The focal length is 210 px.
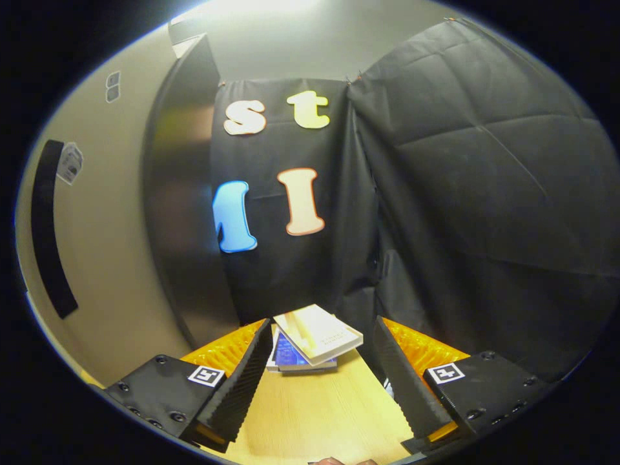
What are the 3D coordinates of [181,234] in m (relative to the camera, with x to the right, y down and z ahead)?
(-0.242, 0.003, 0.331)

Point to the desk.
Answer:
(321, 420)

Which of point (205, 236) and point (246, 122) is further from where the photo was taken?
point (246, 122)

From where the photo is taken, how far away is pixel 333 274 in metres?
0.87

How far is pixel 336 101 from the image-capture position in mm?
813

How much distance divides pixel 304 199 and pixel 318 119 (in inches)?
17.23

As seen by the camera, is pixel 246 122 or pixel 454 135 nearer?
pixel 454 135

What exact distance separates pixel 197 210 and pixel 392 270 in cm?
73.0

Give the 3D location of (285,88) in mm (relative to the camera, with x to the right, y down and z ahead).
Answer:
(-136, -805, 769)

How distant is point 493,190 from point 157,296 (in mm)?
697

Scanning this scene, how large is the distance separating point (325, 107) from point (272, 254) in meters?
0.81

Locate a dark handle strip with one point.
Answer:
(44, 227)

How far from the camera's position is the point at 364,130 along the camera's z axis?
2.496 ft

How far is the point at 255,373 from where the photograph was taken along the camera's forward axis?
89 millimetres

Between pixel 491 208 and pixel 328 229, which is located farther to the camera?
pixel 328 229

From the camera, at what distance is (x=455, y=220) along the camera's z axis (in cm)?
44.7

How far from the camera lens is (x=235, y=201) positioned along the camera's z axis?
707 mm

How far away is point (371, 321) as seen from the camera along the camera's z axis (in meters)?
0.80

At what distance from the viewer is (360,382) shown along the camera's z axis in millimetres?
391
